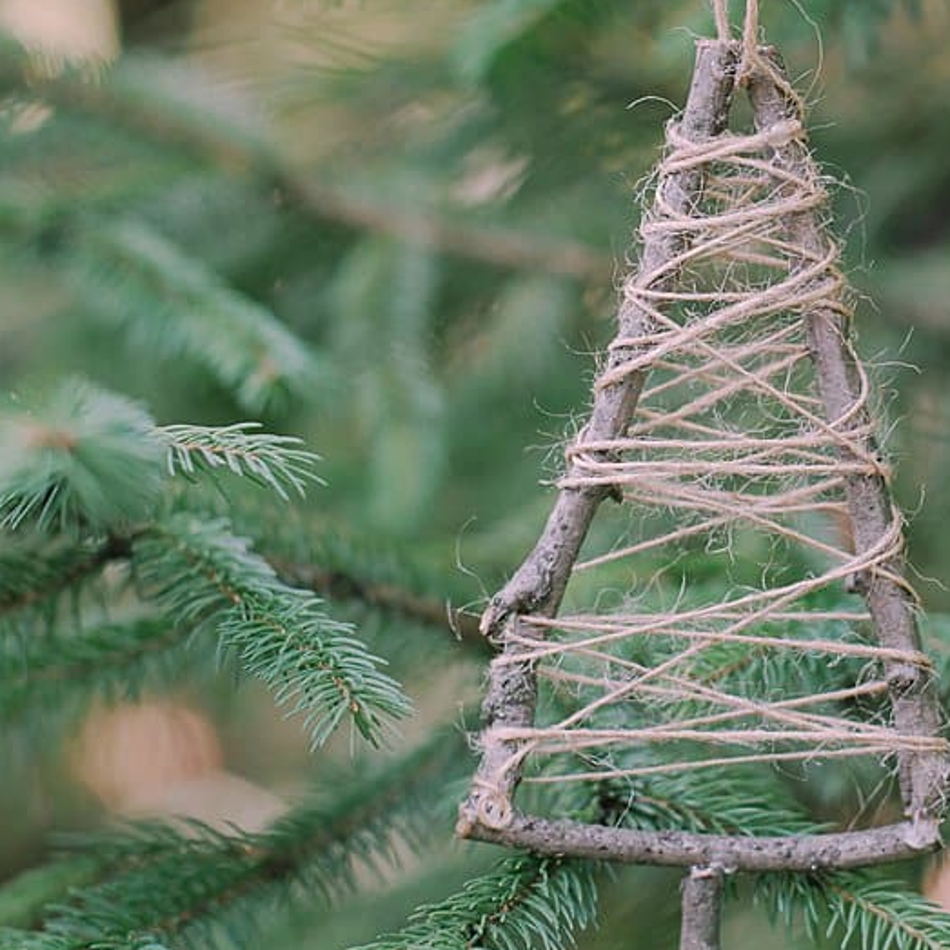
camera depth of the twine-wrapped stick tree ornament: 35.1 cm.
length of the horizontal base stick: 8.1 cm.
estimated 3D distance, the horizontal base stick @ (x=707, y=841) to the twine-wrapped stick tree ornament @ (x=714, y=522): 5.6 cm.
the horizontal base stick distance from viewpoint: 35.5 cm.
